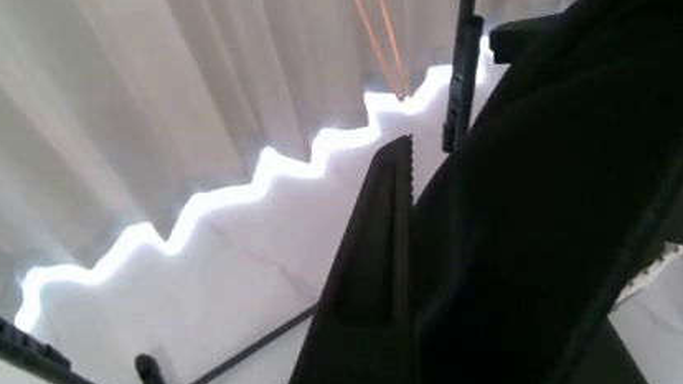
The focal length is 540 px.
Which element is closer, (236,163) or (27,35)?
(27,35)

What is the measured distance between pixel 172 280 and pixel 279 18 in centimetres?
65.4

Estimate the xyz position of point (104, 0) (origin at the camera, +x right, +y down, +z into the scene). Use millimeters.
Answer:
(-392, -319, 911)

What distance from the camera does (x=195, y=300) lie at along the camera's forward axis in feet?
4.162

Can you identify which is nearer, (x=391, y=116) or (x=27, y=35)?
(x=27, y=35)

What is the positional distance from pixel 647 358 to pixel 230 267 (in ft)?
3.187

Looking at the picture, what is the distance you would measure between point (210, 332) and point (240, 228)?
265mm

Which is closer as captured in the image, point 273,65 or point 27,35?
point 27,35

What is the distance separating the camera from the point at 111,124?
3.529 ft

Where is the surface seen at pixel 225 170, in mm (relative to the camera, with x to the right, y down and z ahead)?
(-279, -53, 1327)

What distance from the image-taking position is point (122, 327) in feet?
4.072

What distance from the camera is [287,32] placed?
112.2 centimetres

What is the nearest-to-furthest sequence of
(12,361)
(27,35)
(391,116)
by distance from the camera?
(12,361) → (27,35) → (391,116)

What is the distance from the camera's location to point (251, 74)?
119.1cm

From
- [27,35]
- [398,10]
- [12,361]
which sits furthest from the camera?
[398,10]

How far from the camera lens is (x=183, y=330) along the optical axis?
123.2 cm

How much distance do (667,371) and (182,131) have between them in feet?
3.871

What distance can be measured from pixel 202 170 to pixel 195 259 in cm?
21.4

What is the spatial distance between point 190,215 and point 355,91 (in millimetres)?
513

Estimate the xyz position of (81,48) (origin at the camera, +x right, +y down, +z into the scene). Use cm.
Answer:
(-44.1, -24.6, 94.2)

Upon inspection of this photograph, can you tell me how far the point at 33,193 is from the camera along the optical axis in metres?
1.095

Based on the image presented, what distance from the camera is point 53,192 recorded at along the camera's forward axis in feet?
3.677

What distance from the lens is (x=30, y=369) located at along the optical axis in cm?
69.2
